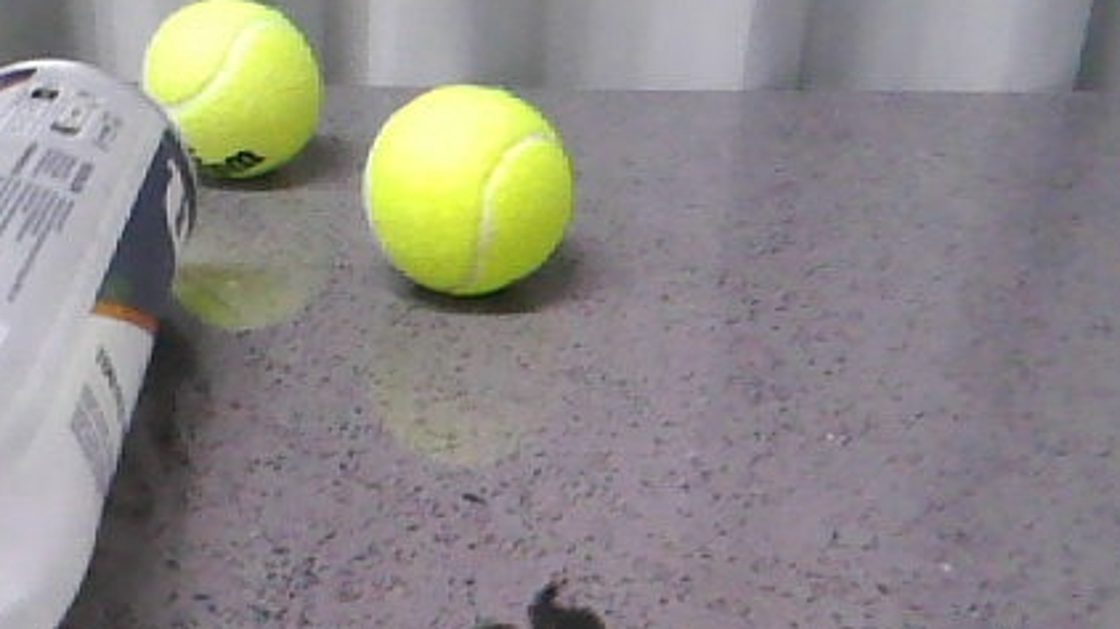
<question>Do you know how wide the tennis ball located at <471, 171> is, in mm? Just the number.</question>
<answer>66</answer>
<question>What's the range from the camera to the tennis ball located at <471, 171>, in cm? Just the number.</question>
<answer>39.9</answer>
